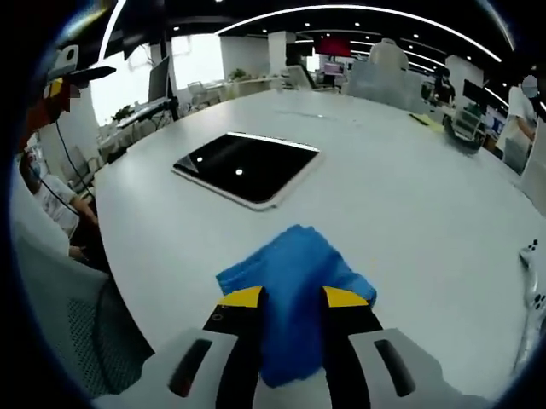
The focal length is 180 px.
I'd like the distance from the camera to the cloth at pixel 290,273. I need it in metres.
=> 0.121 metres
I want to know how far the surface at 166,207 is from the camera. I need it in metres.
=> 0.211 metres
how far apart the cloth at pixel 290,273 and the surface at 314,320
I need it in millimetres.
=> 38 millimetres
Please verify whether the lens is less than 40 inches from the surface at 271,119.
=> yep
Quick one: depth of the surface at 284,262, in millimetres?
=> 129 millimetres
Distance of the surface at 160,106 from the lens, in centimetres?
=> 56.8 centimetres
